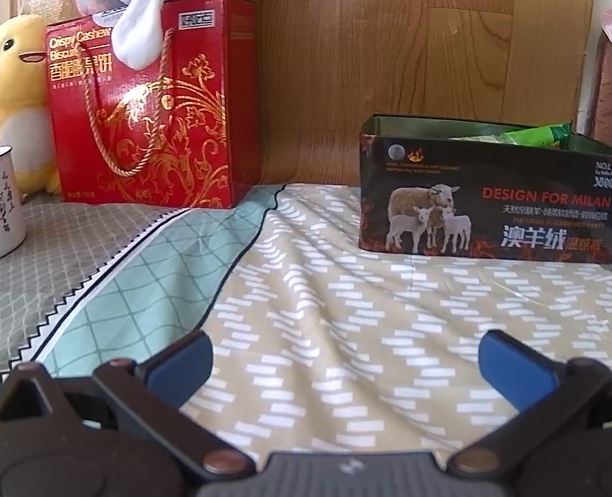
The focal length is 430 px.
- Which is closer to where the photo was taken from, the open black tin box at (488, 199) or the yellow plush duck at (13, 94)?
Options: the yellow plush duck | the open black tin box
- the open black tin box
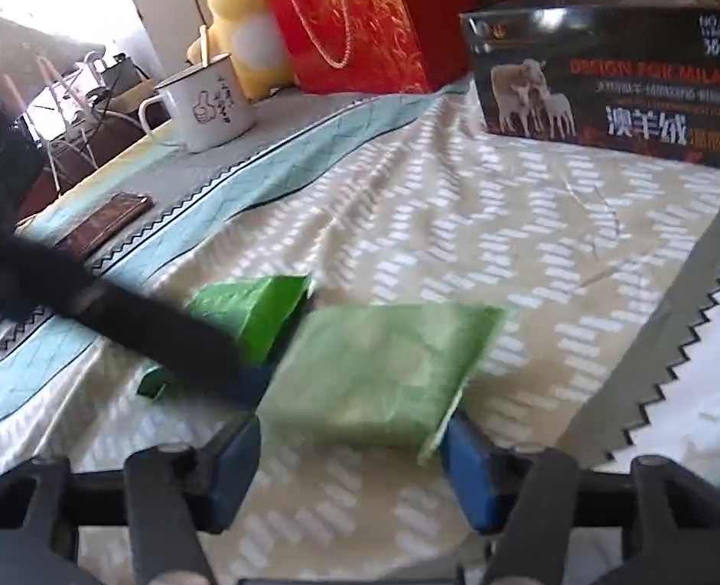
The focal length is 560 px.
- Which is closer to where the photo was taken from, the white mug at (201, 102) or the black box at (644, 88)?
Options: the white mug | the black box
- the black box
